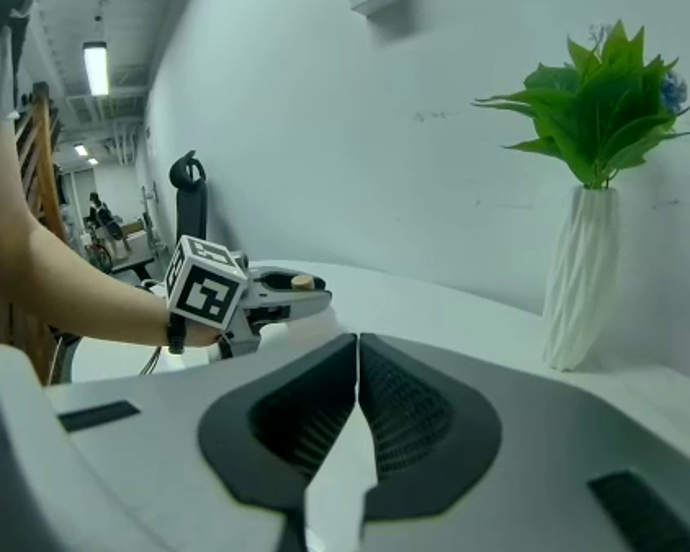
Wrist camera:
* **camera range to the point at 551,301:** 21.6cm
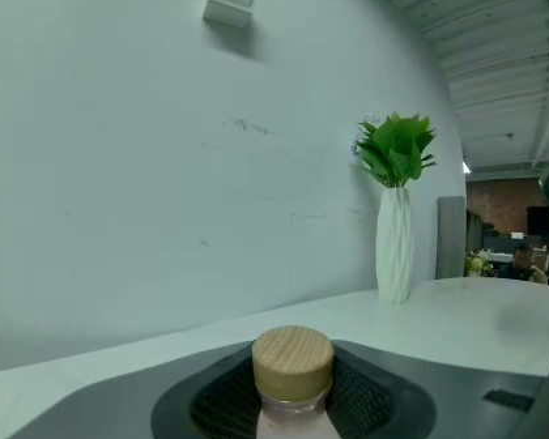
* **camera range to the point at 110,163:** 21.5cm
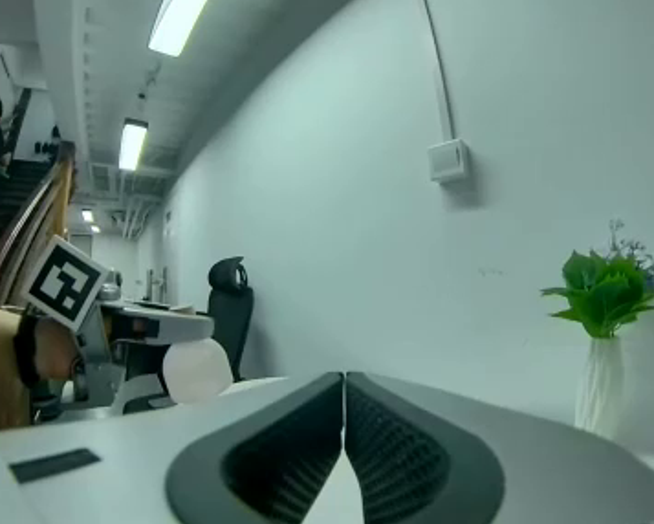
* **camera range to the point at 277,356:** 125.1cm
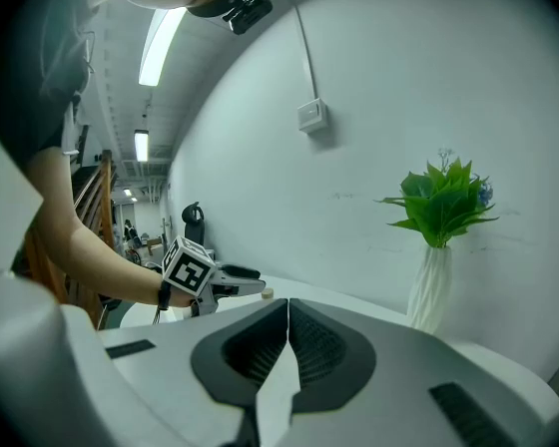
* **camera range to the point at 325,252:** 46.8cm
